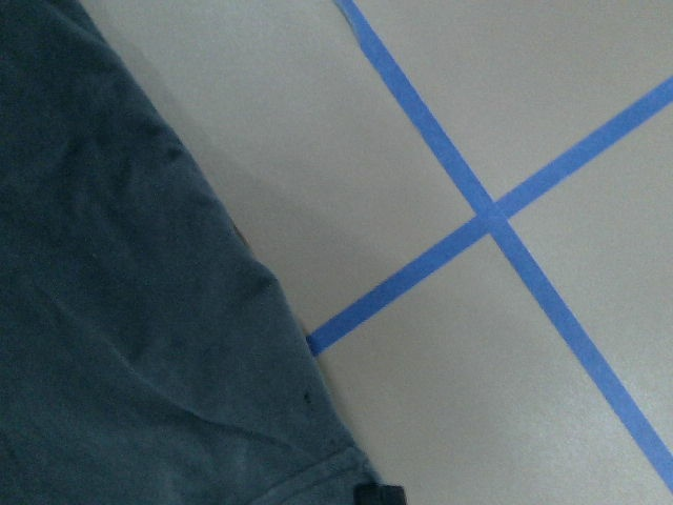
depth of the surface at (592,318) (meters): 0.227
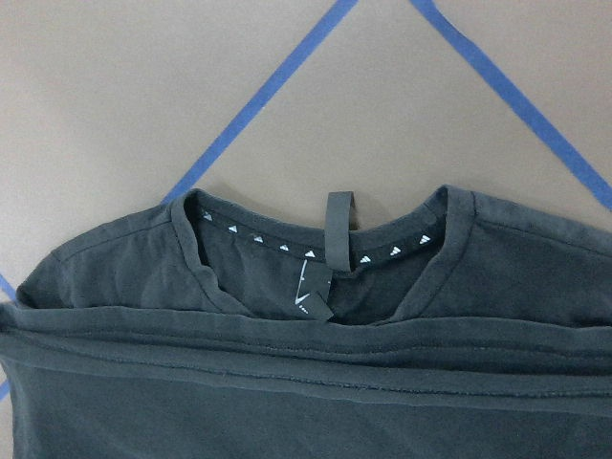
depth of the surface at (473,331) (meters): 0.276
